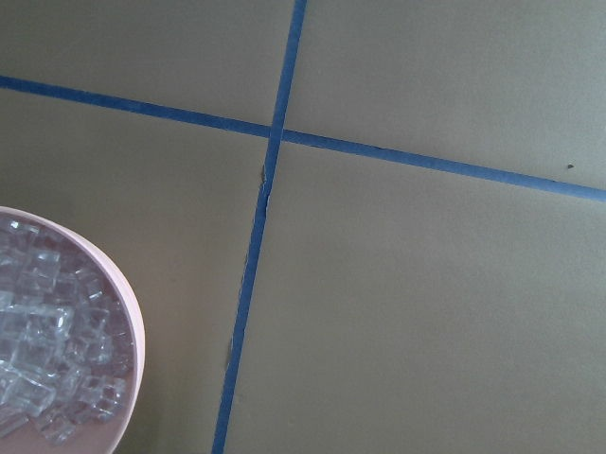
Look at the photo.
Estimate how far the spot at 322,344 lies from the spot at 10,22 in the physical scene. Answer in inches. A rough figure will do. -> About 15 inches.
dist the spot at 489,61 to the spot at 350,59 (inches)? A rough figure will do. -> About 5 inches.
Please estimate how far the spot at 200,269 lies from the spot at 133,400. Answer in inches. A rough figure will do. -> About 5 inches.
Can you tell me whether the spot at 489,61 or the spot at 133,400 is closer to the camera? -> The spot at 133,400.
